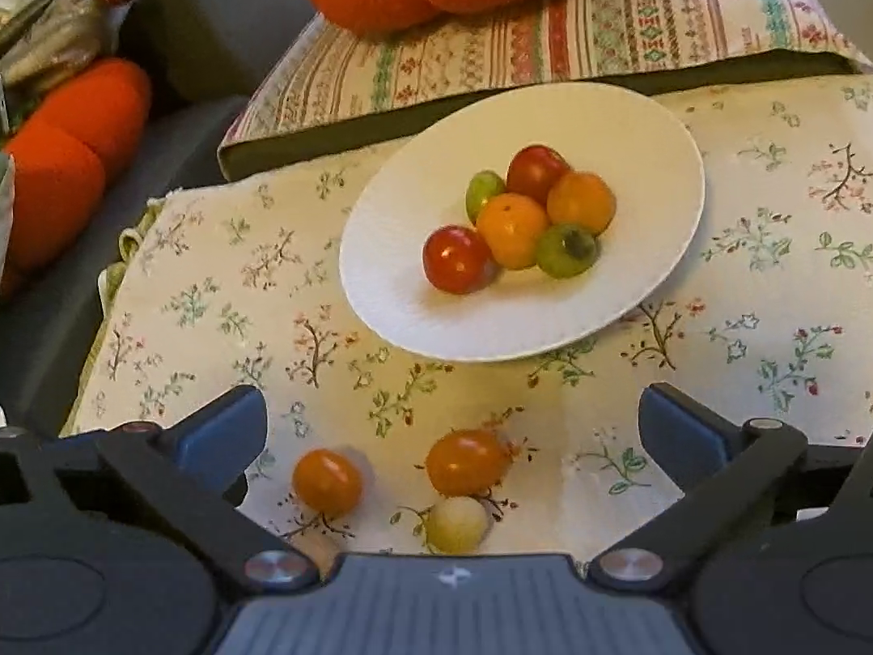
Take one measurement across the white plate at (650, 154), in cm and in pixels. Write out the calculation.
Physical size: about 20.7 cm
Edge pixels: (344, 295), (700, 153)
Size in the image = sqrt((700 - 344)^2 + (295 - 153)^2) = 383 px
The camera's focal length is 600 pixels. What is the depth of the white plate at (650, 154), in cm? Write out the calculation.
Distance from the camera = focal length * physical size / size in the image = 600 * 20.7 / 383 = 32.4 cm
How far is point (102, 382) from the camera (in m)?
0.415
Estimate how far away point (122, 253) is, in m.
0.508
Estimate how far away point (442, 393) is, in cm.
30.6
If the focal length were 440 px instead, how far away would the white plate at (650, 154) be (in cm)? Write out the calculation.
Distance from the camera = focal length * physical size / size in the image = 440 * 20.7 / 383 = 23.8 cm
